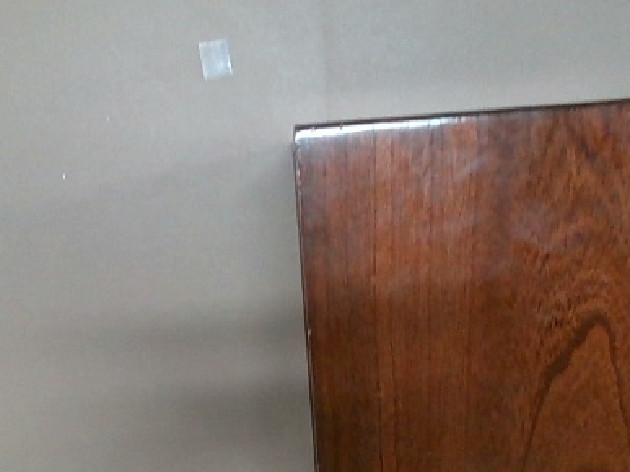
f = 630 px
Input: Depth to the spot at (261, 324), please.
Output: Roughly 55.8 cm.
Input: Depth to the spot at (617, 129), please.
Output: Roughly 34.7 cm.
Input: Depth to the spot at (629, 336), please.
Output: Roughly 35.9 cm.
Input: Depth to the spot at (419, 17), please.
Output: Roughly 53.9 cm.
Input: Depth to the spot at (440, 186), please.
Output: Roughly 34.4 cm.
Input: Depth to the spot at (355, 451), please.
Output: Roughly 35.7 cm.
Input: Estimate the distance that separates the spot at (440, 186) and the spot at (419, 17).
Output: Best guess: 24.9 cm.
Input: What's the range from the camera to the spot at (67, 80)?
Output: Approximately 52.7 cm.
